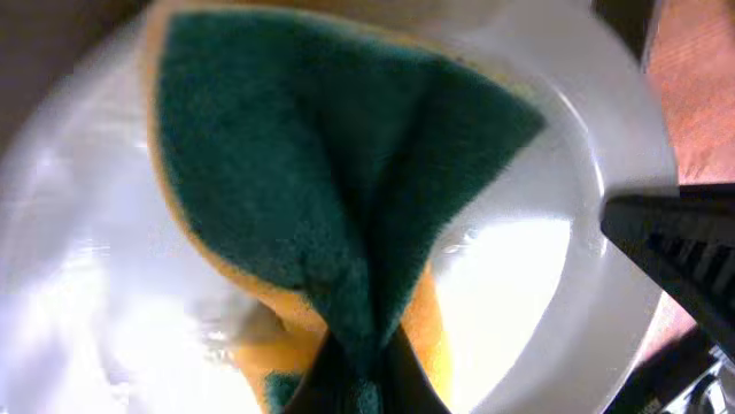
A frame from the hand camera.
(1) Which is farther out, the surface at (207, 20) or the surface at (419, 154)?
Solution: the surface at (419, 154)
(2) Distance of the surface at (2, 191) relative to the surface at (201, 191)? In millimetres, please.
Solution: roughly 44 millimetres
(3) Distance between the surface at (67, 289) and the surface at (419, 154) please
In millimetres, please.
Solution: roughly 112 millimetres
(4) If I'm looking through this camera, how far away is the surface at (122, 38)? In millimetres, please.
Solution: roughly 90 millimetres
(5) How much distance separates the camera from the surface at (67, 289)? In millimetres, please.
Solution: roughly 105 millimetres
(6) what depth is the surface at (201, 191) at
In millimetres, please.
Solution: roughly 109 millimetres
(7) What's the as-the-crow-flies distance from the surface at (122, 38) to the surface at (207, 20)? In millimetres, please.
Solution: roughly 21 millimetres
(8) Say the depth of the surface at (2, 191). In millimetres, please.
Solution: roughly 90 millimetres
